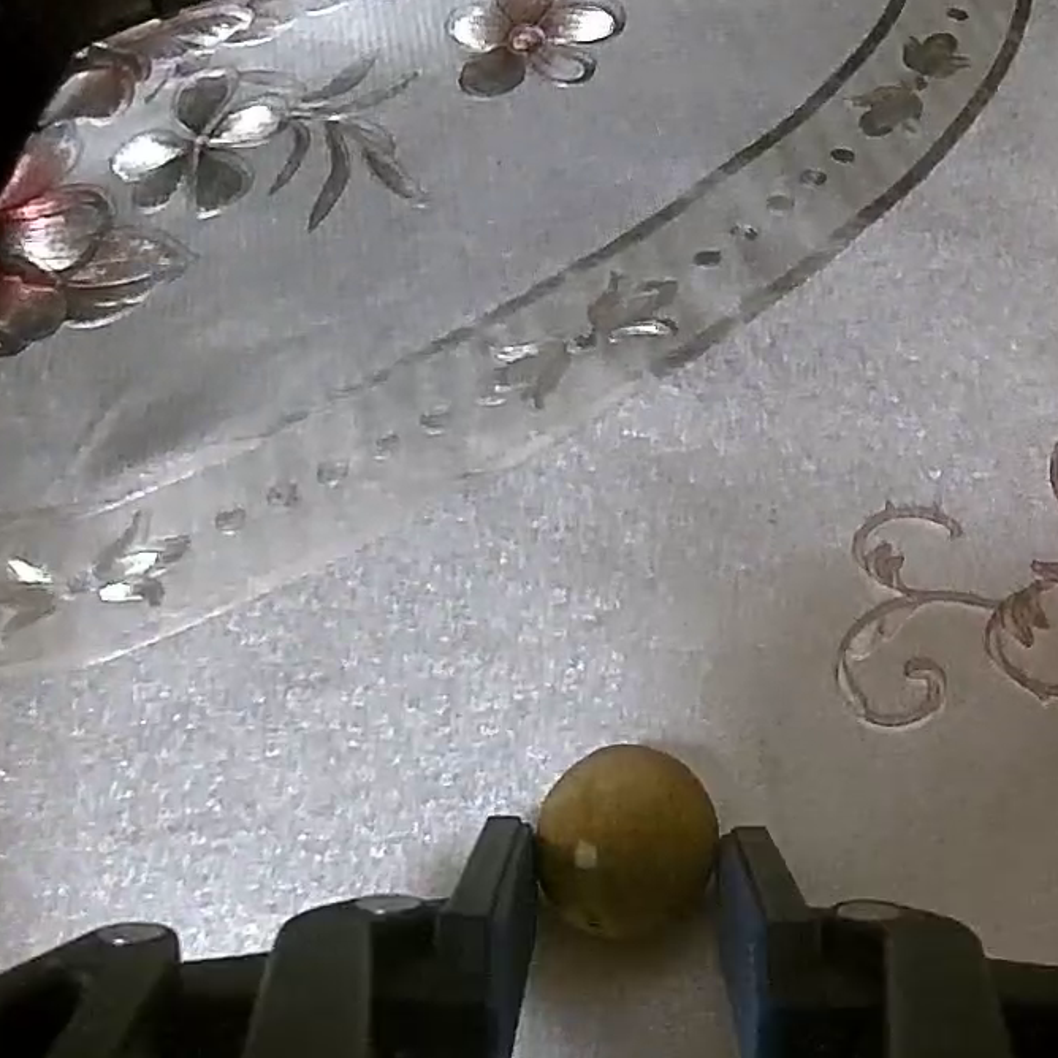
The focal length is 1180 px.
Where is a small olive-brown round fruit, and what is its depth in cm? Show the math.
Location: (629, 840)
Opposite edges: (603, 747), (651, 938)
Span in the image = √((651 − 603)² + (938 − 747)²) = 197 px
Actual span ≈ 2.5 cm
Distance from the camera = focal length × actual span ÷ span in the image = 1180 × 2.5 ÷ 197 = 15.0 cm
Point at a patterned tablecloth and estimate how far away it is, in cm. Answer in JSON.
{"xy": [536, 301], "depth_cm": 22.3}
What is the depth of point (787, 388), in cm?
20.9
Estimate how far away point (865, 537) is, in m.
0.193
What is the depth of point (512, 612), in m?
0.192
